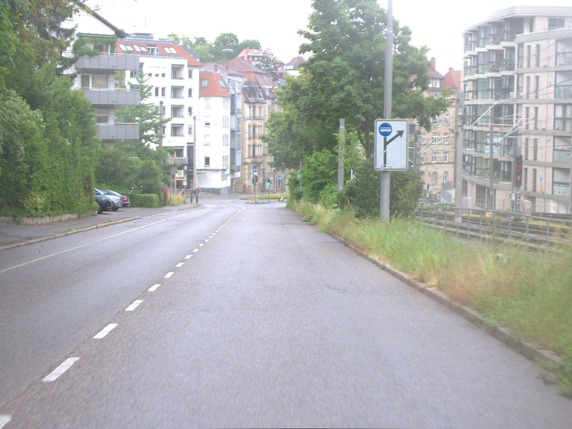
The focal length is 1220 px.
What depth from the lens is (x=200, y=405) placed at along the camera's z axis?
8.82 m

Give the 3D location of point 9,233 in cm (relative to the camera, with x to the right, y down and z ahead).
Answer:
(-841, 59, 3735)

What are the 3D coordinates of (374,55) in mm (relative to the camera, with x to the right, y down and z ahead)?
(2919, -5215, 40399)

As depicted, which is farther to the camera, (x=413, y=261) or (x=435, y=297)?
(x=413, y=261)

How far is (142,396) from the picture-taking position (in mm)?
9135

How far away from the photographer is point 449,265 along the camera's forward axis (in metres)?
19.9

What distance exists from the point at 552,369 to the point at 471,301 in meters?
5.80

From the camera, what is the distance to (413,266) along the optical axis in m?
23.2

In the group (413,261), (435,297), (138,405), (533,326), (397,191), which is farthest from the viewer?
(397,191)

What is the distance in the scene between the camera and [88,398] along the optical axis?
29.0 ft

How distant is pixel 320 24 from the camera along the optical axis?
42590mm

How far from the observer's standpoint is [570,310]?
12005mm

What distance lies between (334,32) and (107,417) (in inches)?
1308

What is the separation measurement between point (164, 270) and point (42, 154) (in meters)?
25.0

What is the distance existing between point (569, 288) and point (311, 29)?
102 feet

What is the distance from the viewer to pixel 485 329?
13.9 metres

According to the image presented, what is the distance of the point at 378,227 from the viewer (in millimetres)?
35092

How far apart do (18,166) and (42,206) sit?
1.99 metres

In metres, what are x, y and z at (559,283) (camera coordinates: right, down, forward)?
(2.79, 0.70, 12.45)

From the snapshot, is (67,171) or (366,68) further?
(67,171)

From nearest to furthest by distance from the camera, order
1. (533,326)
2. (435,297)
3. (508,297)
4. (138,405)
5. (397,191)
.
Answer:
(138,405) → (533,326) → (508,297) → (435,297) → (397,191)

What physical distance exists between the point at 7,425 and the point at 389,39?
33558mm

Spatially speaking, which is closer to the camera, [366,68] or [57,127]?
[366,68]
